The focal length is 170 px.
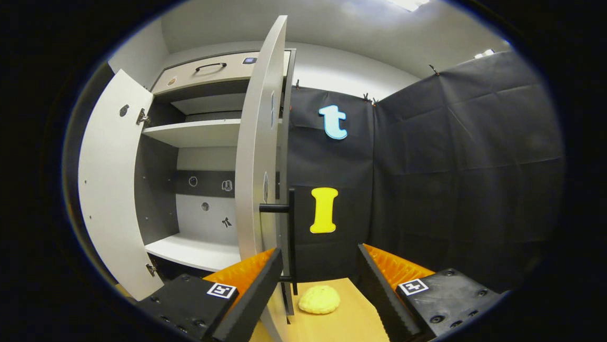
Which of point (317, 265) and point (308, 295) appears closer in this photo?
point (308, 295)

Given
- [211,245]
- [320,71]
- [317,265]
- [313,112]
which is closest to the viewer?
[211,245]

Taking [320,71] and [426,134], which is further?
[320,71]

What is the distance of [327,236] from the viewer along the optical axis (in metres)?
1.102

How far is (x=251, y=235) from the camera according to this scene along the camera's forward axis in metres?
0.118

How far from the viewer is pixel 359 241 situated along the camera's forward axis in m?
1.108

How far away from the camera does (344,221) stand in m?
1.129

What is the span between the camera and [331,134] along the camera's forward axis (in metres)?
1.202

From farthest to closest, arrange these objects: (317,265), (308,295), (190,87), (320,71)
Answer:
(320,71) > (317,265) > (308,295) > (190,87)

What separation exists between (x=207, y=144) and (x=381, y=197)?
1.085 meters

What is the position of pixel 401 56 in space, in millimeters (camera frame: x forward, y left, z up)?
(1427, -1258, 1732)

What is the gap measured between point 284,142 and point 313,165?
0.767 m

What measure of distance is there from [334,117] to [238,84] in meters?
0.921

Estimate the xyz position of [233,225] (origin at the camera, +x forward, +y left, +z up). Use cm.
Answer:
(58.2, 27.4, -23.6)

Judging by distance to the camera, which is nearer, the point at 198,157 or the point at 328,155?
the point at 198,157

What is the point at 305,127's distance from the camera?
1.195 meters

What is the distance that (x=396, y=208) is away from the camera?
0.898 m

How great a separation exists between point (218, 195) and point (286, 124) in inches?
16.25

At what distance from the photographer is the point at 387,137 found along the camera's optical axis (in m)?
1.082

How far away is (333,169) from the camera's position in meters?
1.177

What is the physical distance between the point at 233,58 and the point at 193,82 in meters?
0.159

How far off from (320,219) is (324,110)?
0.924 m

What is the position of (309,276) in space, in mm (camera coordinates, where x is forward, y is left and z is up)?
(1034, -33, -897)
